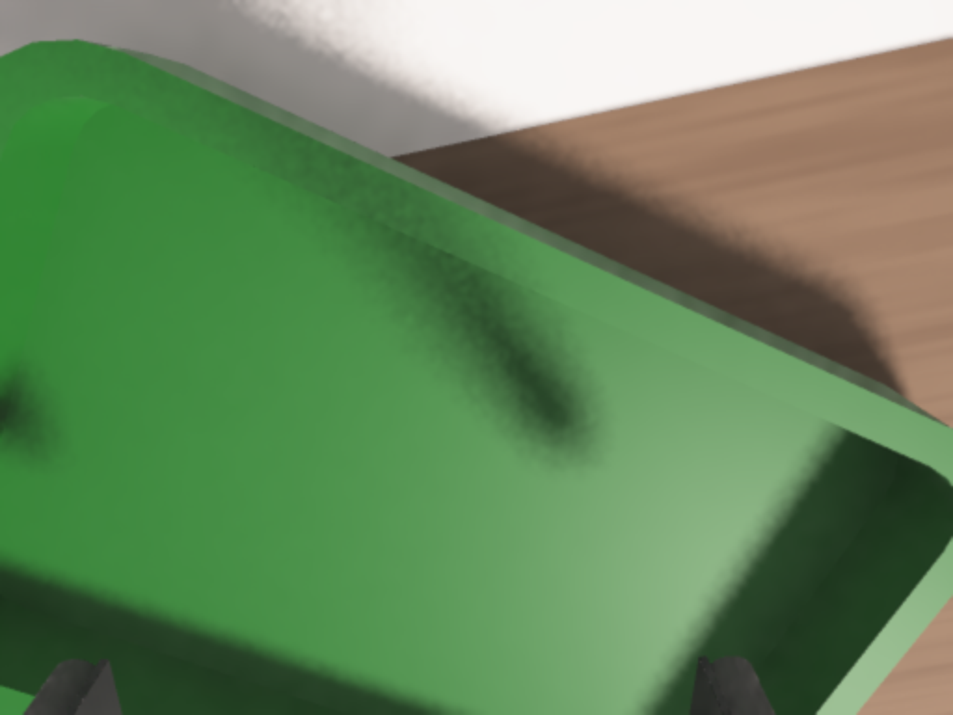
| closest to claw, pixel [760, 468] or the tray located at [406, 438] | the tray |
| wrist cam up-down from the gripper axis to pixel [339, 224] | 74 millimeters up |
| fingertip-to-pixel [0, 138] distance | 111 millimeters |
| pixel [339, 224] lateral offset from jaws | 13 millimeters left |
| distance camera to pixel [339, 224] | 130 millimeters |
